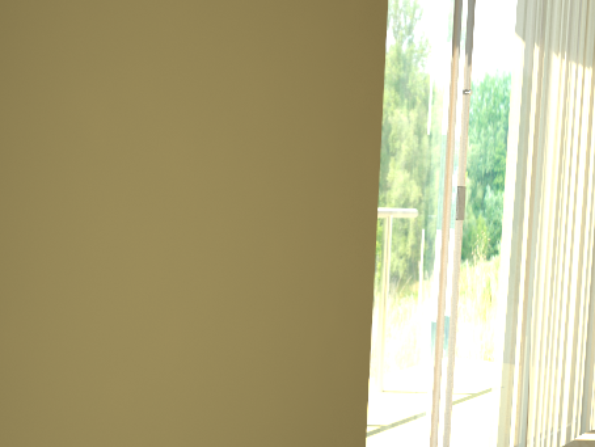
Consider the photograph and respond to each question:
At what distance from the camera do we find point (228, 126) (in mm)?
2486

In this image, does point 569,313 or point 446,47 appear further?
point 569,313

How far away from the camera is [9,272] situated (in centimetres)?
198

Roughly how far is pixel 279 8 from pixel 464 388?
418cm

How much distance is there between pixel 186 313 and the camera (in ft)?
7.86

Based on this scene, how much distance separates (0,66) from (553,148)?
263 centimetres

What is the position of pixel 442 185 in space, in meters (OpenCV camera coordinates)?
(0.48, -0.13, 3.85)

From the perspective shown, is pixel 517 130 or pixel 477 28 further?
pixel 477 28

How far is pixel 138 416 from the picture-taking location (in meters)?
2.28

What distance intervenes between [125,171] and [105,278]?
0.20 m

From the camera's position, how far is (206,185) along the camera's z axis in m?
2.43

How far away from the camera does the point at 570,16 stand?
167 inches

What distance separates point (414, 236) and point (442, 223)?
0.20 meters

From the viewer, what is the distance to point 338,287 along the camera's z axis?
2933 millimetres

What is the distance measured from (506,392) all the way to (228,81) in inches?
74.9

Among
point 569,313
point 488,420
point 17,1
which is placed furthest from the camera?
point 488,420

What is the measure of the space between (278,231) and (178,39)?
0.54 meters

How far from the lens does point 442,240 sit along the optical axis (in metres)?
3.86

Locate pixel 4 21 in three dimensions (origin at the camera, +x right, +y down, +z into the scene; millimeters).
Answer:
(-459, -317, 1944)

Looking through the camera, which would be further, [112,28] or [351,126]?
[351,126]

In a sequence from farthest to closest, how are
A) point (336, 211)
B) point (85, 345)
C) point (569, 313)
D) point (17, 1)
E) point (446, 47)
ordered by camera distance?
point (569, 313)
point (446, 47)
point (336, 211)
point (85, 345)
point (17, 1)

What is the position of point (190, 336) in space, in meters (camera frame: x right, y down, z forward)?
(-0.22, 0.23, 2.41)

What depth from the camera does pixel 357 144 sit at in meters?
2.97
